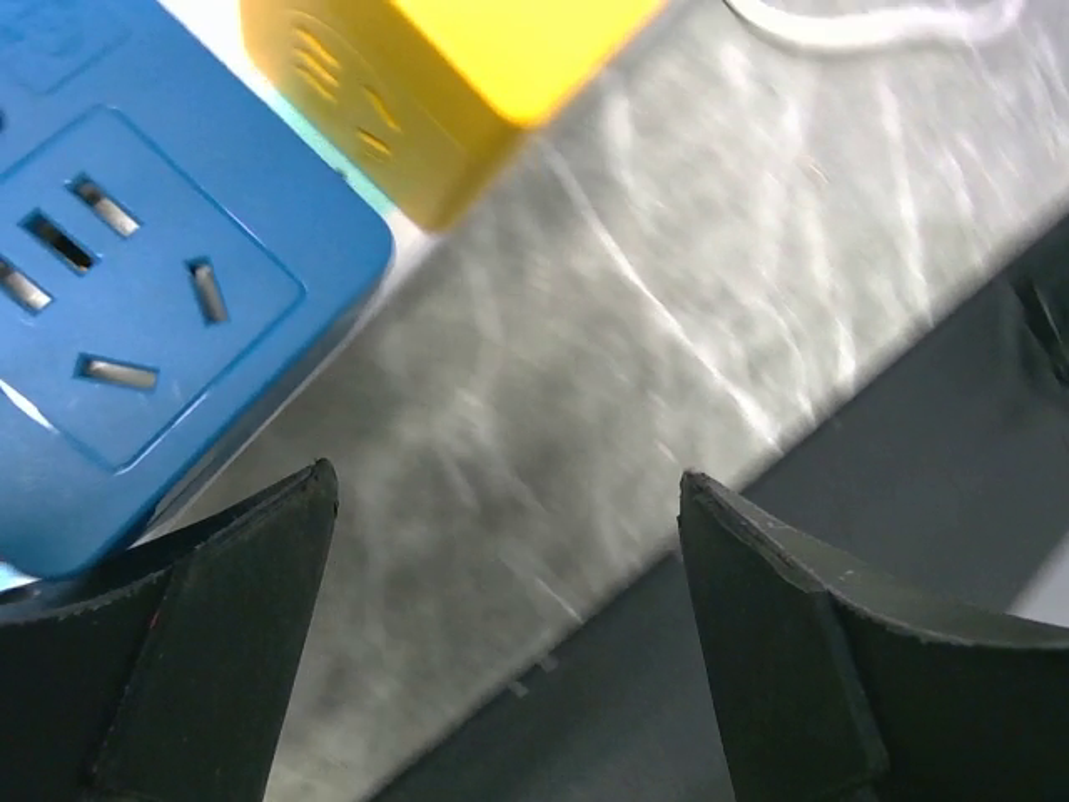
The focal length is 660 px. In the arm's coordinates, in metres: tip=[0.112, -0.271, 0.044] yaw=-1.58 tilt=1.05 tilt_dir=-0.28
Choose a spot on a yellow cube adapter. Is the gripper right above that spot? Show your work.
Yellow cube adapter: pixel (428, 91)
Spot straight below the gripper: (459, 481)
Error right in the image ≈ -0.034 m
Error up in the image ≈ 0.060 m
Image right, in the arm's axes = (cos(yaw), sin(yaw)) = (cos(-1.58), sin(-1.58)) = (-0.009, -1.000)
Image up, in the arm's axes = (-sin(yaw), cos(yaw)) = (1.000, -0.009)
Move = error right × image right + error up × image up = -0.034 × (-0.009, -1.000) + 0.060 × (1.000, -0.009) = (0.060, 0.033) m
New position = tip + move = (0.112, -0.271) + (0.060, 0.033) = (0.172, -0.238) m
Length of the move = √(0.060² + 0.033²) = 0.068 m
Lined up (within 0.02 m)? 0.068 ≥ 0.02, so no
